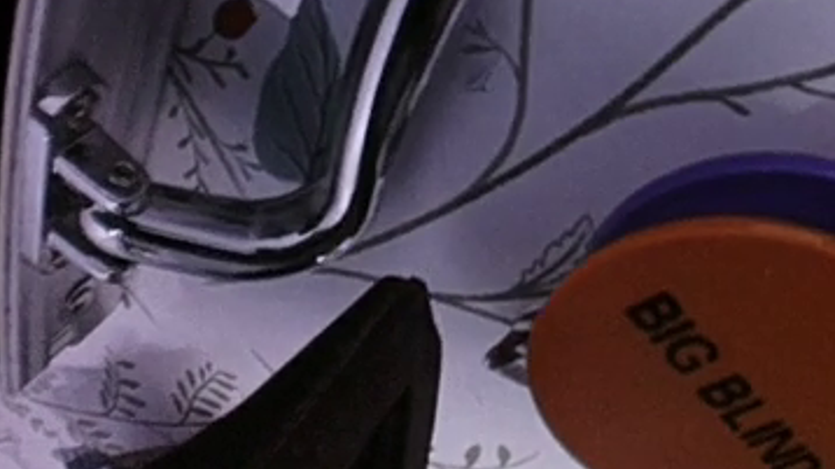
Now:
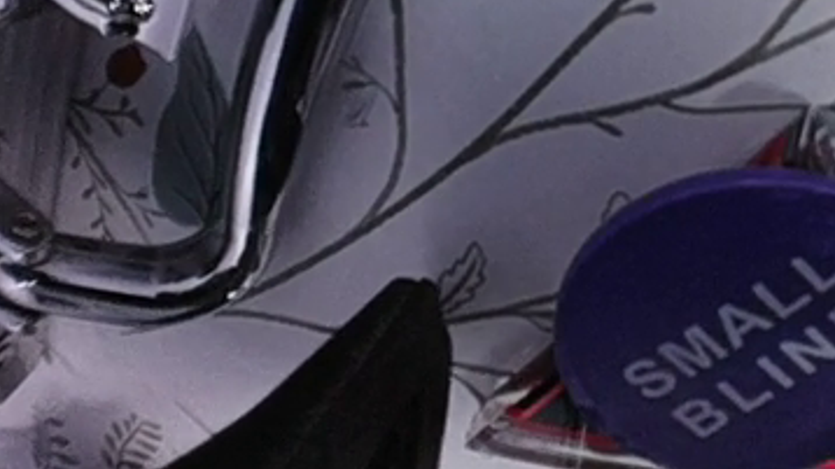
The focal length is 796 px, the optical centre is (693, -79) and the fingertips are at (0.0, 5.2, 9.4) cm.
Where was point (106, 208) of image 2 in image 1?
[201, 159]
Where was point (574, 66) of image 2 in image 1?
[706, 43]
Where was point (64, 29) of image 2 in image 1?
out of view
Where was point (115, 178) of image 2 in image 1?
[214, 129]
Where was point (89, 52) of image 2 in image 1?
[197, 1]
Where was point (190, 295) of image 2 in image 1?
[288, 251]
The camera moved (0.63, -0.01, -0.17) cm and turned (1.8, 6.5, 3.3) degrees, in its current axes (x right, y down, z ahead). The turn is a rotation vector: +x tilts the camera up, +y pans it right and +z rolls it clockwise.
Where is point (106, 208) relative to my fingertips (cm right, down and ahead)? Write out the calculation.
Same point in image 1: (201, 159)
Lens distortion: too large to triangulate
Estimated depth ~ 9.6 cm
Right of the camera ~ -9.2 cm
Down from the camera ~ 4.5 cm
Offset = (right, down, depth) - fingertips = (-9.2, 4.5, 9.6) - (0.0, 5.2, 9.4) = (-9.2, -0.7, 0.2) cm
Between the fingers? no
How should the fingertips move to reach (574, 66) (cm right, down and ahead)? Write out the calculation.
Same point in image 1: (706, 43)
Lens distortion: small
Corrected for the turn = (706, 43) rotated by (-1.8, -6.5, -3.3) degrees = (623, 71)
Disparity in x = 623 - 574 = 49 px
Pixels from centre = 623 - 693 = -70 px
Depth = (focal length * move right - pixels from centre * move ahead) / disparity = (796 * 0.63 - (-70) * (-0.17)) / 49 = (501.48 - 11.9) / 49 = 489.58 / 49 = 10.0 cm
Right of the camera = (x - centre x) * depth / focal length = (574 - 693) * 10.0 / 796 = -1.5 cm
Down from the camera = (y - centre y) * depth / focal length = (66 - (-79)) * 10.0 / 796 = 1.8 cm
Offset = (right, down, depth) - fingertips = (-1.5, 1.8, 10.0) - (0.0, 5.2, 9.4) = (-1.5, -3.4, 0.6) cm
Between the fingers? no
